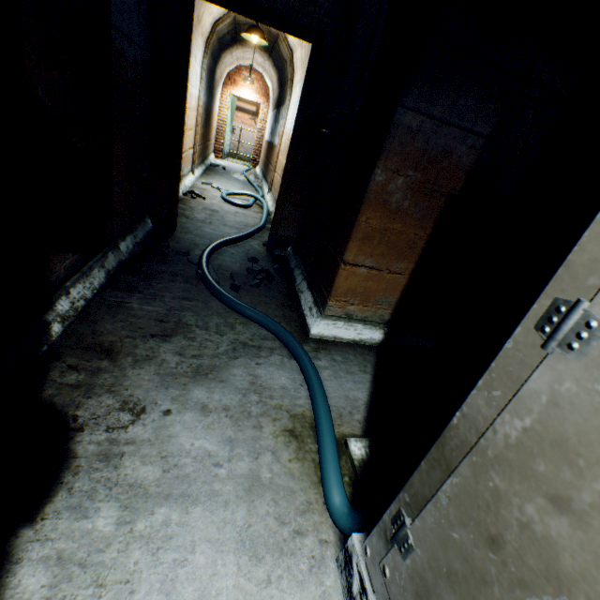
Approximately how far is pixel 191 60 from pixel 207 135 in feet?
13.2

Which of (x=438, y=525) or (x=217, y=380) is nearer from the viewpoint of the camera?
(x=438, y=525)

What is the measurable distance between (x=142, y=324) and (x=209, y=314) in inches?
17.9

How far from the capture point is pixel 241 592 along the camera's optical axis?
37.1 inches

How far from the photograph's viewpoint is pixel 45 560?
2.93 feet

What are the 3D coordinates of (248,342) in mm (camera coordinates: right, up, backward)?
(-351, -293, -2059)

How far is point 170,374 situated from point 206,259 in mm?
1464

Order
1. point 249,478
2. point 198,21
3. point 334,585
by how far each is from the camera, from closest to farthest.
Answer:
point 334,585, point 249,478, point 198,21

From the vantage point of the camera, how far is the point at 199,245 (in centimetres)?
335

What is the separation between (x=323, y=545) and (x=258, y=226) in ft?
12.5

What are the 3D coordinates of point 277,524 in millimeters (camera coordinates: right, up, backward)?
(-84, -851, -1138)

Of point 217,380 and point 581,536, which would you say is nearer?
point 581,536

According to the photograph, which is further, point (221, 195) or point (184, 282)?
point (221, 195)

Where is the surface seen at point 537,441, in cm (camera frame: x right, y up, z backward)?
(39, -23, -50)

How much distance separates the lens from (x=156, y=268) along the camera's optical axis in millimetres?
2619

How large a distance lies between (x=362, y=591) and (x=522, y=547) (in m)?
0.66

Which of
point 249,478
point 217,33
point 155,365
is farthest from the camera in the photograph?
point 217,33

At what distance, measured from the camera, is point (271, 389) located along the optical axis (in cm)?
173

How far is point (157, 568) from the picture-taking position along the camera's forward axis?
94 cm

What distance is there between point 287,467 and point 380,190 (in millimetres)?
1676

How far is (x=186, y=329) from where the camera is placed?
200 centimetres

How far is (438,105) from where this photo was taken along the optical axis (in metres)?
1.75

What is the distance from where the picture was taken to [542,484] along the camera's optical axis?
48 cm
